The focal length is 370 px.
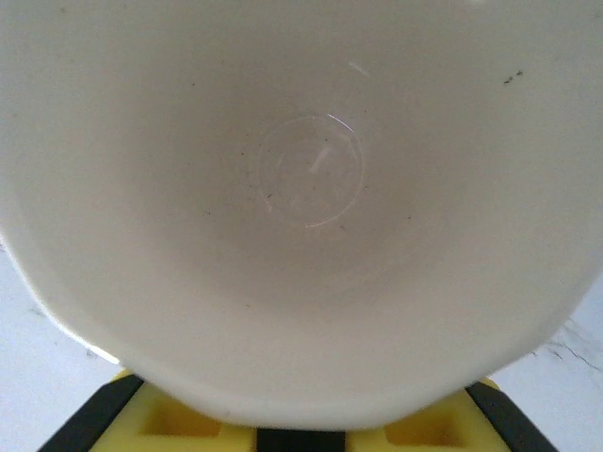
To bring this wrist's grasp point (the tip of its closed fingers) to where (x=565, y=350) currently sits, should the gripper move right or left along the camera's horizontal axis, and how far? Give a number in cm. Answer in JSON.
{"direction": "right", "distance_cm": 14.6}

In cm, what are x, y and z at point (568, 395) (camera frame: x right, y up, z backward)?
(14.6, -9.3, -19.9)

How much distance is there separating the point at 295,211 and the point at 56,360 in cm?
16.9

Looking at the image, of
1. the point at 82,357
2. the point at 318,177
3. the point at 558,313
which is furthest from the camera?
the point at 82,357

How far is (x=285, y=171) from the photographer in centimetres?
13.6

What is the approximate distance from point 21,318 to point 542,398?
0.292 metres

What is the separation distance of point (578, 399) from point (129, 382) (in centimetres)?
23.7

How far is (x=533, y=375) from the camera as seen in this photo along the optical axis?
20.1 centimetres

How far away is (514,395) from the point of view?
7.83 inches

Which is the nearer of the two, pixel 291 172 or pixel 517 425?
pixel 517 425

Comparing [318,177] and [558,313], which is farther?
[318,177]

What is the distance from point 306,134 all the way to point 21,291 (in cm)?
19.0

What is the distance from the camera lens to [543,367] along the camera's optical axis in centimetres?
20.1

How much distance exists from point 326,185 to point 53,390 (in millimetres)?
190

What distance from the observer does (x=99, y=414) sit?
0.056 metres

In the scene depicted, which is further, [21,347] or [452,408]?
[21,347]

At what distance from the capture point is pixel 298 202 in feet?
0.446

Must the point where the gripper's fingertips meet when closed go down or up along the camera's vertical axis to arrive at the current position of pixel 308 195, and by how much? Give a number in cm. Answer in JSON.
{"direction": "up", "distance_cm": 4.0}

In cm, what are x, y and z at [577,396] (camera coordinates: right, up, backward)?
(15.1, -9.4, -19.9)

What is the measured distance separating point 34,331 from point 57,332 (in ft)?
0.042

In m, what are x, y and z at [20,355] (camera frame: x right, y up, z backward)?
(-0.155, -0.073, -0.202)

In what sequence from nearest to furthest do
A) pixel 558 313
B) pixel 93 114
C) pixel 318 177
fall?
pixel 558 313 → pixel 93 114 → pixel 318 177

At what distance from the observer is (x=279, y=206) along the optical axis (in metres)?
0.135

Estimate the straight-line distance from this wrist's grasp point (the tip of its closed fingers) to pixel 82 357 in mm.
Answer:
168

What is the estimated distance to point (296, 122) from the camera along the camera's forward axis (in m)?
0.135

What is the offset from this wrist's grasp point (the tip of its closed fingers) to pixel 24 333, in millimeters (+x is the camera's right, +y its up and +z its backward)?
(-155, -32, -109)

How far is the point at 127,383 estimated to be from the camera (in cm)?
6.3
